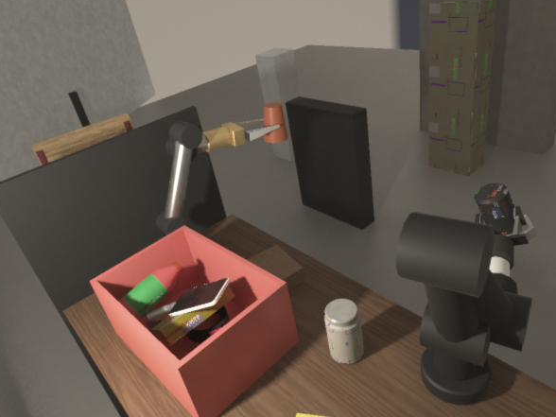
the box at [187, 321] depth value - 94.0 cm
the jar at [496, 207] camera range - 90.6 cm
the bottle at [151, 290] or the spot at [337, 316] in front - the spot at [337, 316]
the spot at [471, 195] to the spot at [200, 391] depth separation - 166.5 cm
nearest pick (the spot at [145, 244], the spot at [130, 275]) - the spot at [130, 275]
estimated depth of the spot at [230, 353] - 80.9 cm
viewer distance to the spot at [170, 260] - 111.2 cm
